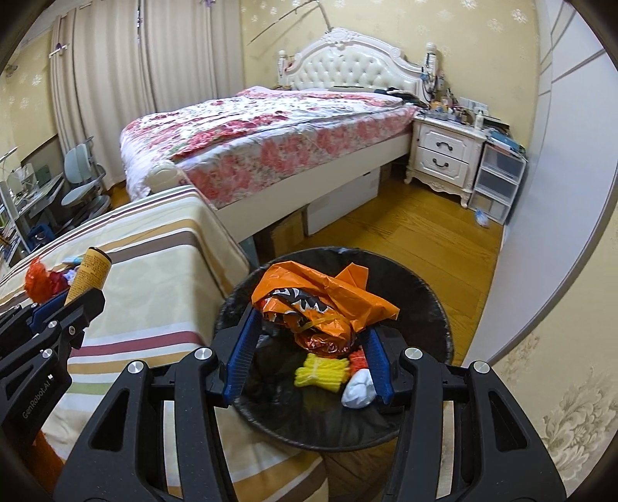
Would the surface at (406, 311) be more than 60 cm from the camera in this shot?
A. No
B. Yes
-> A
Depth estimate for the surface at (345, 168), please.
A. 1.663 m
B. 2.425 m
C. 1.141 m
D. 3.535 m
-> C
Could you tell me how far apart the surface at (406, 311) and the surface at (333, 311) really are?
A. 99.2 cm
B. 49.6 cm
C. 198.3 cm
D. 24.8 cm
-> D
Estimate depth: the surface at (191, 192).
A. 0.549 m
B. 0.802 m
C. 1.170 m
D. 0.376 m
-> D
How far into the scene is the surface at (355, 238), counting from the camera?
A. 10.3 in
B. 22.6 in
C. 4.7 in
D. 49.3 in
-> D
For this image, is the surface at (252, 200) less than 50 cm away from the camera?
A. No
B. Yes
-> A
